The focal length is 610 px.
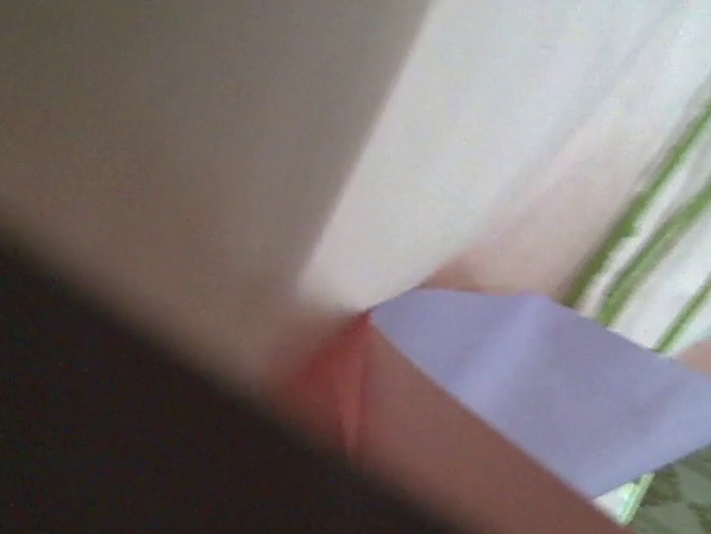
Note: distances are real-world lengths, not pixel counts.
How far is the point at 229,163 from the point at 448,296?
2.64 inches

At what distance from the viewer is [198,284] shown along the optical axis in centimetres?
8.6

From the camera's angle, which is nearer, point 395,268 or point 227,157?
point 227,157

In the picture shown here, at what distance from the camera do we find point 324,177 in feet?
0.32

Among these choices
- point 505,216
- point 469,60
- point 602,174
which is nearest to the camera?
point 469,60

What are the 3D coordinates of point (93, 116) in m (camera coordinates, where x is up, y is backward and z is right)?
(0.016, -0.065, -0.028)

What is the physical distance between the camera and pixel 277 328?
103mm

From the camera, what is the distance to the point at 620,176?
20.5cm

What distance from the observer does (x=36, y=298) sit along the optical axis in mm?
68

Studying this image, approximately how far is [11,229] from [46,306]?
0.01 meters

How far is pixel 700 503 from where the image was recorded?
0.69 meters

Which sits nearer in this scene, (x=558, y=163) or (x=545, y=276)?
(x=558, y=163)

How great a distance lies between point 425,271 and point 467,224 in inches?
0.61

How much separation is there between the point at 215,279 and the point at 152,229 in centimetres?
1.4

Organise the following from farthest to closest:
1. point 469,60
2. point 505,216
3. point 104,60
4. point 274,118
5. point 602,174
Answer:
1. point 602,174
2. point 505,216
3. point 469,60
4. point 274,118
5. point 104,60

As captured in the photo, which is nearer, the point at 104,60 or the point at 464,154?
the point at 104,60

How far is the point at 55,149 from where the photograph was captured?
0.209 ft

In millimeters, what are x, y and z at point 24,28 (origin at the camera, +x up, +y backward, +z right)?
(22, -57, -31)

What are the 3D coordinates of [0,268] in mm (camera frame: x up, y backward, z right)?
(0, -64, -38)

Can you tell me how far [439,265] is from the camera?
0.449ft

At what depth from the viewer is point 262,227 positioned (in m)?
0.09

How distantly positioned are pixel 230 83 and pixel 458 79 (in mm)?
51
